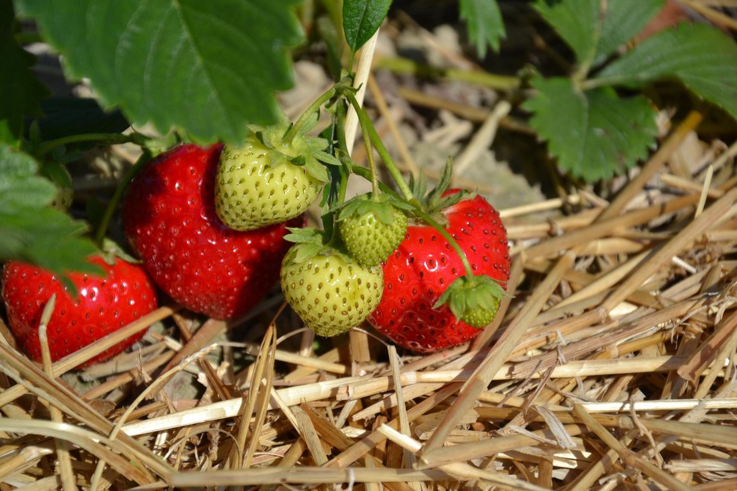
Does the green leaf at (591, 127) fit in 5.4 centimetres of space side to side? yes
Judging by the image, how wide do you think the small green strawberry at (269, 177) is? 2.5 centimetres
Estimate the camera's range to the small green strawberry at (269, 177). 20.7 centimetres
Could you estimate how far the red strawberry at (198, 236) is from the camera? 22.9 centimetres
